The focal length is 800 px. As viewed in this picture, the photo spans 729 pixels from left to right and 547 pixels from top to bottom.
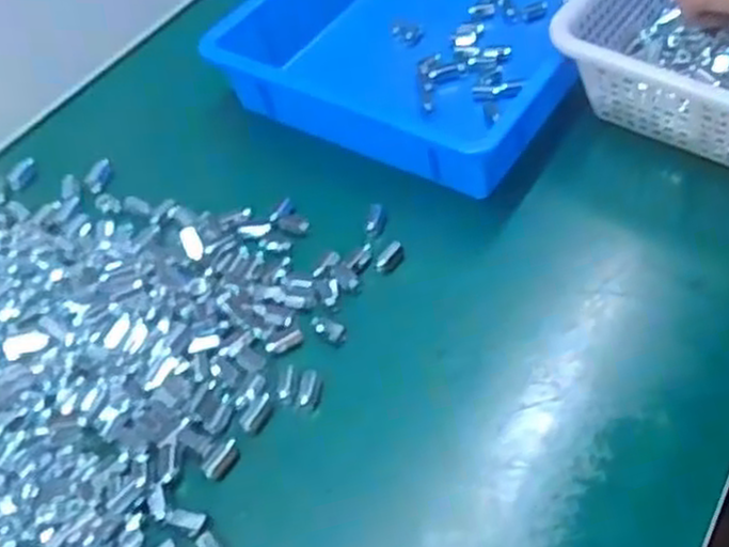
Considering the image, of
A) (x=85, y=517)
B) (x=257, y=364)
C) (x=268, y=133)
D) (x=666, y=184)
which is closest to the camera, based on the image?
(x=85, y=517)

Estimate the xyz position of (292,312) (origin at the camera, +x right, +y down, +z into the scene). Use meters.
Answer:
(-0.041, 0.025, 0.540)

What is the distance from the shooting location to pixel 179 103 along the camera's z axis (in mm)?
785

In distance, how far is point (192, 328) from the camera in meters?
0.54

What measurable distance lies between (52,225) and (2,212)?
0.04 meters

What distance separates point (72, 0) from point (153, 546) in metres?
0.50

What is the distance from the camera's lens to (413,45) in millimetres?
680

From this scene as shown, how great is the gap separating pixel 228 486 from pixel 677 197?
36.1 cm

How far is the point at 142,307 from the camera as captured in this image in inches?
21.69

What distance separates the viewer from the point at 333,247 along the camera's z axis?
0.56 metres

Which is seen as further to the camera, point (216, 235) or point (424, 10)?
point (424, 10)

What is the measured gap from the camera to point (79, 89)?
0.76 meters

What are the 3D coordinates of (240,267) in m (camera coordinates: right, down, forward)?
(-0.075, -0.004, 0.565)

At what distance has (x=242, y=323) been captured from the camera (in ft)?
1.76

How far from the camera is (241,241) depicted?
58.0cm

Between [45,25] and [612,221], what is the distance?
504mm

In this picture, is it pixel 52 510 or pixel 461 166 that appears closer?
pixel 52 510

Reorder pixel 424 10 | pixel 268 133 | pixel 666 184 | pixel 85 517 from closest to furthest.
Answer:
pixel 85 517, pixel 666 184, pixel 424 10, pixel 268 133

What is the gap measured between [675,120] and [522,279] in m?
0.16

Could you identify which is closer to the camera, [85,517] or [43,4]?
[85,517]

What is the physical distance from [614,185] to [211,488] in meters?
0.34

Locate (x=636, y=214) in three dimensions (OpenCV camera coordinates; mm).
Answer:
(202, -45, 569)

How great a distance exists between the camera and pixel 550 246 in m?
0.57
